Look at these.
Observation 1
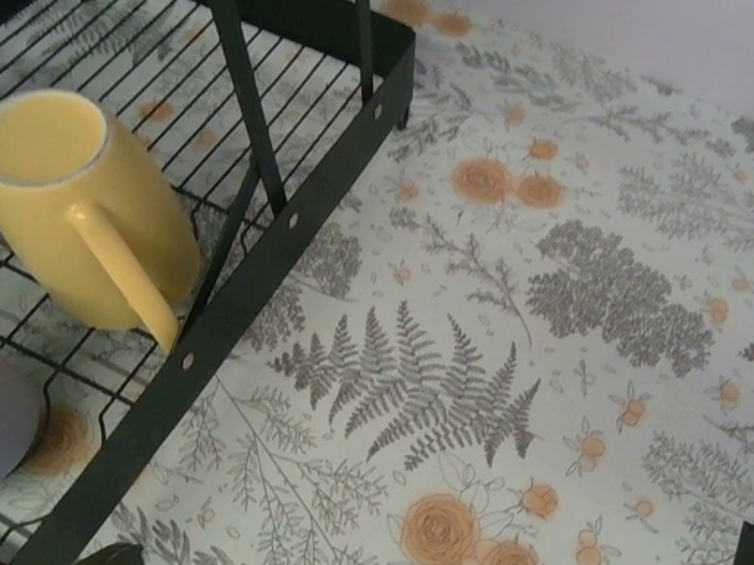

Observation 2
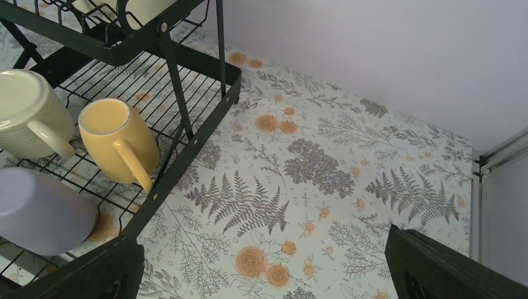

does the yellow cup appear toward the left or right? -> left
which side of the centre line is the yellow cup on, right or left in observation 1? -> left
